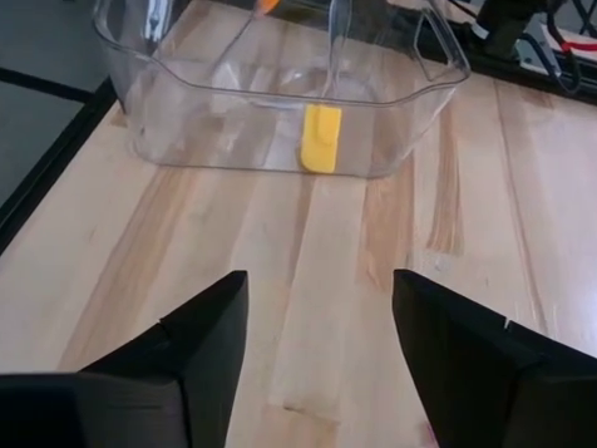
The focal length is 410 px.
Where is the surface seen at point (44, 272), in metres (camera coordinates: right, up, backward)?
(-0.162, -0.031, -0.255)

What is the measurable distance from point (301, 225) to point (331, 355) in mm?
101

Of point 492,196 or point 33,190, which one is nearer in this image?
point 33,190

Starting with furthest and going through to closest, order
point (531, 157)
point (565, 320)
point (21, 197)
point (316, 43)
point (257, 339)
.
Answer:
point (316, 43) → point (531, 157) → point (565, 320) → point (21, 197) → point (257, 339)

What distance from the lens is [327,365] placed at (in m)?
0.255

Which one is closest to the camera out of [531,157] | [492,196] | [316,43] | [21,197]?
[21,197]

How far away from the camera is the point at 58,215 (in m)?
0.281

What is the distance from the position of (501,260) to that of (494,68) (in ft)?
0.910

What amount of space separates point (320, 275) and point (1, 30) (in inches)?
84.49

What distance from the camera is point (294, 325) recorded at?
0.267 meters

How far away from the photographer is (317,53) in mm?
459

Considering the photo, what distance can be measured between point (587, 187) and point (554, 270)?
128 millimetres

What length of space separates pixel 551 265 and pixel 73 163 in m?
0.391

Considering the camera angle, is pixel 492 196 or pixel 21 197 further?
pixel 492 196

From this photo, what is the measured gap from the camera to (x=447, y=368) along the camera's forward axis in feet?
0.261

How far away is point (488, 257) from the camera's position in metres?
0.330

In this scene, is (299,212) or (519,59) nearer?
(299,212)

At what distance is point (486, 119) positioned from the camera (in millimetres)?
444

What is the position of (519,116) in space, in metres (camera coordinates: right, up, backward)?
(0.249, 0.121, -0.461)

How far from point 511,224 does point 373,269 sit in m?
0.145

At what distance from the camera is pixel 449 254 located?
325 millimetres

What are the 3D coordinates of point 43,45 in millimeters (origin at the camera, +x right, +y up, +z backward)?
(-1109, 773, -1734)

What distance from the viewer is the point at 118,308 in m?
0.252
